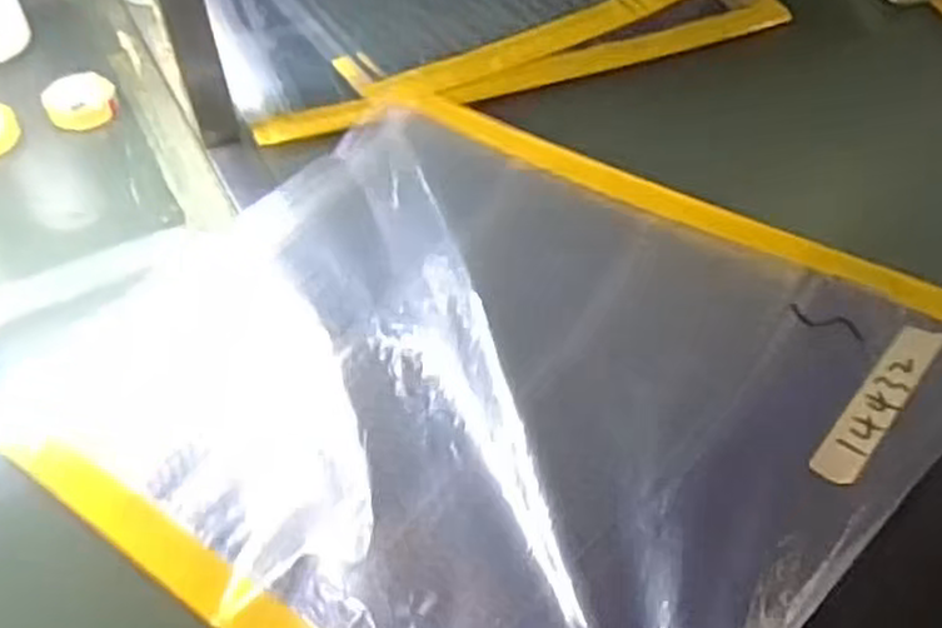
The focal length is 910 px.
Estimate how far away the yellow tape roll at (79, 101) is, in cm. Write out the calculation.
Opposite edges: (40, 101), (117, 101)
Actual size ≈ 5.8 cm
Apparent size = 117 - 40 = 77 px
Distance = focal length · actual size / apparent size = 910 · 5.8 / 77 = 68.5 cm
